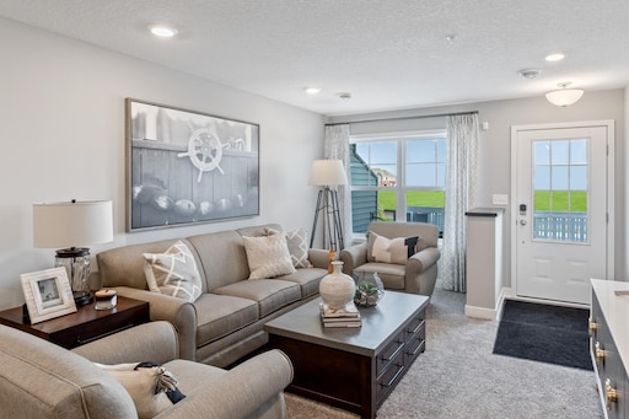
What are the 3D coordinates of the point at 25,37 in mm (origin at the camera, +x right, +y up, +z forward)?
(-1823, 1092, 2604)

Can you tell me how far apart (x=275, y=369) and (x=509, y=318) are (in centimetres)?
316

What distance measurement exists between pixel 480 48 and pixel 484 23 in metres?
0.48

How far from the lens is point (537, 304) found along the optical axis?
4449 millimetres

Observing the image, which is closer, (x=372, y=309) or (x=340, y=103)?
(x=372, y=309)

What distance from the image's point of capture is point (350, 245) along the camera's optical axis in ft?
18.9

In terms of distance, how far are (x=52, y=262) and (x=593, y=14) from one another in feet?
12.4

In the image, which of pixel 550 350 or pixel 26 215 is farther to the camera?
pixel 550 350

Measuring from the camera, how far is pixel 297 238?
4302 millimetres

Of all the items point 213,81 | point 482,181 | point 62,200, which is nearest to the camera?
point 62,200

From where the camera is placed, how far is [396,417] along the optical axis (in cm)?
235

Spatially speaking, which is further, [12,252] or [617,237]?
[617,237]

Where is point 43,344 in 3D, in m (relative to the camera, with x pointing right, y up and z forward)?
(-0.84, -0.42, 1.32)

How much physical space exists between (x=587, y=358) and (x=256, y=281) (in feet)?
9.04

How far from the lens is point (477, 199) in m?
4.81

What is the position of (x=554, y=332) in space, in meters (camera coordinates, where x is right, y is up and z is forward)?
(2.20, -1.12, 3.57)

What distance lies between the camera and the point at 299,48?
9.70ft

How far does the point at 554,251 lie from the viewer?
4407 mm

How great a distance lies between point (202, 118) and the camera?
12.5 feet

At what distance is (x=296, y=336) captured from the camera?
2.53 metres

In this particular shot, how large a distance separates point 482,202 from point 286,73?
2853mm

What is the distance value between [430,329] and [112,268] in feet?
8.91

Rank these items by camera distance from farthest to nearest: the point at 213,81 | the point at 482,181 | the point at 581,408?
the point at 482,181, the point at 213,81, the point at 581,408
